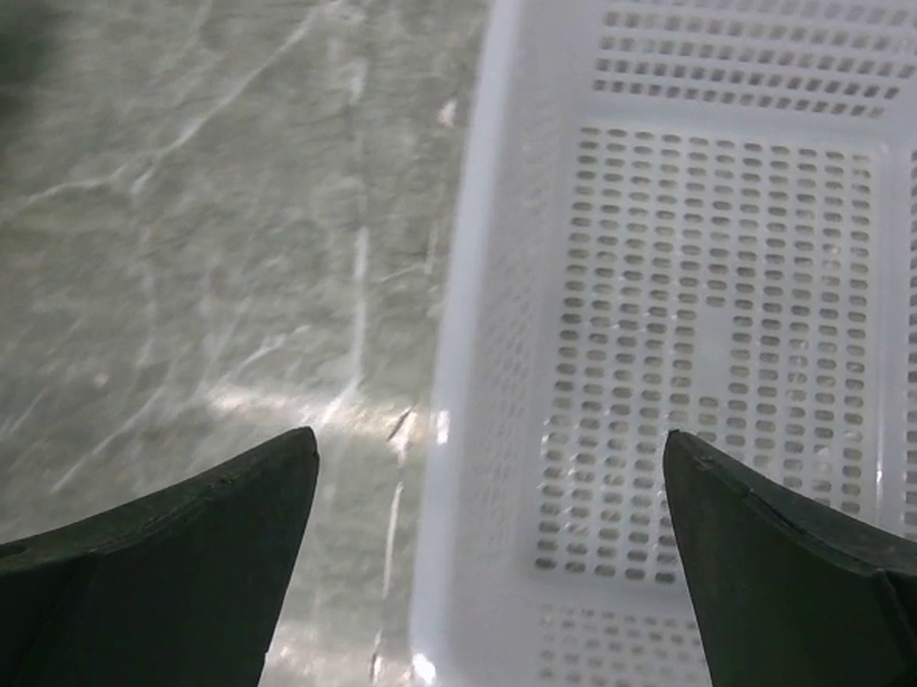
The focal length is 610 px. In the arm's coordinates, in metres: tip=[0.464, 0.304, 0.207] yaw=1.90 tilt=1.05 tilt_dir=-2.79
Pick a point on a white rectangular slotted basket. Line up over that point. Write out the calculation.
White rectangular slotted basket: pixel (726, 226)
Going straight down, the gripper lands at: (515, 461)
Error right in the picture ≈ 0.121 m
Error up in the picture ≈ 0.136 m
Picture right, in the arm's axes = (cos(yaw), sin(yaw)) = (cos(1.90), sin(1.90)) = (-0.323, 0.946)
Picture up, in the arm's axes = (-sin(yaw), cos(yaw)) = (-0.946, -0.323)
Move = error right × picture right + error up × picture up = 0.121 × (-0.323, 0.946) + 0.136 × (-0.946, -0.323) = (-0.168, 0.071) m
Goal = tip + move = (0.464, 0.304) + (-0.168, 0.071) = (0.296, 0.375) m
Distance to move = √((-0.168)² + 0.071²) = 0.182 m
Lined up before moving (within 0.02 m)? 0.182 ≥ 0.02, so no
